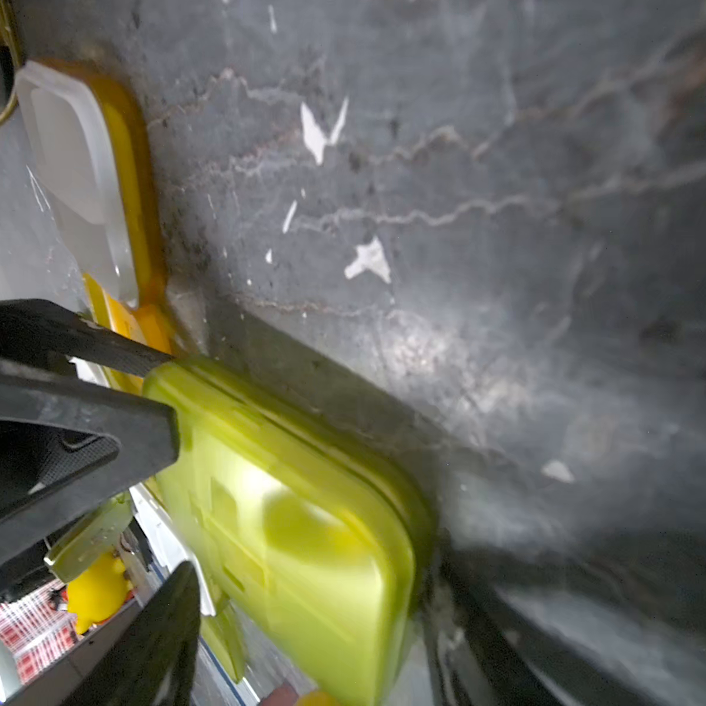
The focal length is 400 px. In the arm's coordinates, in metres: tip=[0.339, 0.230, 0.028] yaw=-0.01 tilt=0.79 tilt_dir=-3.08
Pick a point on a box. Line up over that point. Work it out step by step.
Box: at (292, 519)
Spot straight below the gripper: (318, 579)
Offset right in the picture ≈ -0.009 m
Offset up in the picture ≈ 0.013 m
Picture right, in the arm's axes = (cos(yaw), sin(yaw)) = (cos(-0.01), sin(-0.01)) = (1.000, -0.010)
Picture up, in the arm's axes = (-sin(yaw), cos(yaw)) = (0.010, 1.000)
Move = offset right * picture right + offset up * picture up = -0.009 * (1.000, -0.010) + 0.013 * (0.010, 1.000) = (-0.009, 0.013) m
New position = tip + move = (0.339, 0.230) + (-0.009, 0.013) = (0.330, 0.243) m
Length of the move = sqrt((-0.009)^2 + 0.013^2) = 0.016 m
Lined up before the move (within 0.02 m)? 0.016 < 0.02, so yes
